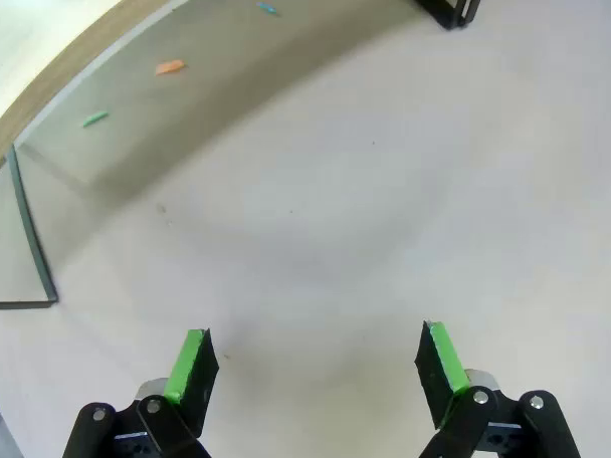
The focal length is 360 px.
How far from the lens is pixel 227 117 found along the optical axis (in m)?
0.259

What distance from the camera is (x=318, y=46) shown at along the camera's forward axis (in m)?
0.256

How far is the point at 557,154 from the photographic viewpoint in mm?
222

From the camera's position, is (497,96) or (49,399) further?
(49,399)

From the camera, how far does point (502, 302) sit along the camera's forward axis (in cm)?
21.7

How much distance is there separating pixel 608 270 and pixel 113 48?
467mm

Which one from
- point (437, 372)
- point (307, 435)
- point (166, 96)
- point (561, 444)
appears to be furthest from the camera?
point (166, 96)

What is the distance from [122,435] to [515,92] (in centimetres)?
30.3

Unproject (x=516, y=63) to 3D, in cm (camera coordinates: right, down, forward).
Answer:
(16.4, -13.1, 23.3)

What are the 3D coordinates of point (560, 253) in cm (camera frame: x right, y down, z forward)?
(18.0, 1.6, 21.4)

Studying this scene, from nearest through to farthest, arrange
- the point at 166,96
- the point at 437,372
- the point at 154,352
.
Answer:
the point at 437,372 → the point at 154,352 → the point at 166,96

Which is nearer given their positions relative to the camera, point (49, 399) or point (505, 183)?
point (505, 183)

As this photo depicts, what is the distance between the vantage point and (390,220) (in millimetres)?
234

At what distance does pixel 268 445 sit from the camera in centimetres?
22.7

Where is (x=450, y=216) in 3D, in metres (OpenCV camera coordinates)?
(0.096, -0.009, 0.229)

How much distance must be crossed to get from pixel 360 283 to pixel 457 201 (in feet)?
0.280

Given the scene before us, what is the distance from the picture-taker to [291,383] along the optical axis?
0.757 feet

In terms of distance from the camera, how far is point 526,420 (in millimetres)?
77

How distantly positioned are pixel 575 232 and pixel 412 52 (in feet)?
0.589

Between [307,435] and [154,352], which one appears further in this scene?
[154,352]

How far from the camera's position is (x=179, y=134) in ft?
0.863

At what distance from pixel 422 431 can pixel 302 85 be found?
25.9 centimetres

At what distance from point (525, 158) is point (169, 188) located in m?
0.261
